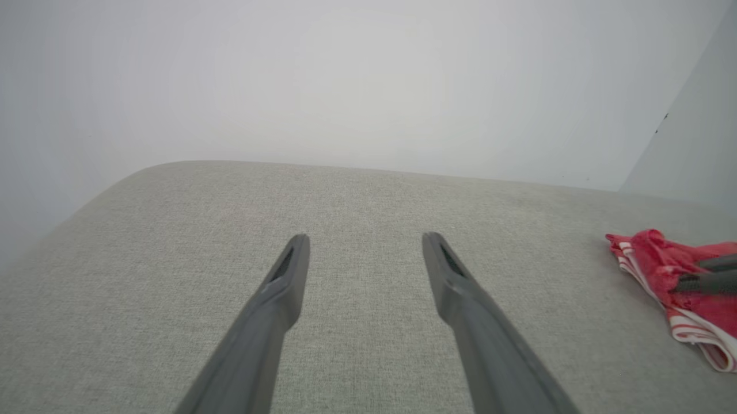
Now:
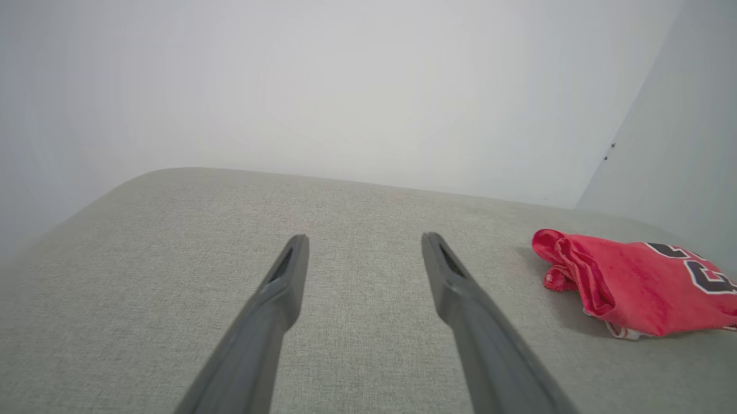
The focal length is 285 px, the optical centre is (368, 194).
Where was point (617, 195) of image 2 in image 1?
[668, 172]
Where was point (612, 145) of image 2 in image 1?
[665, 117]
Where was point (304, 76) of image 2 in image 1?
[310, 49]
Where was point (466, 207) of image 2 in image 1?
[507, 197]
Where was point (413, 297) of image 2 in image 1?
hidden
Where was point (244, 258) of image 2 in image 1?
[247, 280]
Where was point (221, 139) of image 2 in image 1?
[223, 126]
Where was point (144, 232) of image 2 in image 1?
[130, 248]
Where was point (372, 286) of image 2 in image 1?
[409, 315]
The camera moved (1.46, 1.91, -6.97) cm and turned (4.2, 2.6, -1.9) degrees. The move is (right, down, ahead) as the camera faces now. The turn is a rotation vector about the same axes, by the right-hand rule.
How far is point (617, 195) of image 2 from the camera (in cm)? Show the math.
Same point in image 1: (668, 172)
Lens distortion: too large to triangulate
Estimated depth ≈ 78.9 cm
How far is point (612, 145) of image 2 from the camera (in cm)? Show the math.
Same point in image 1: (665, 117)
Lens distortion: too large to triangulate
Estimated depth ≈ 71.7 cm
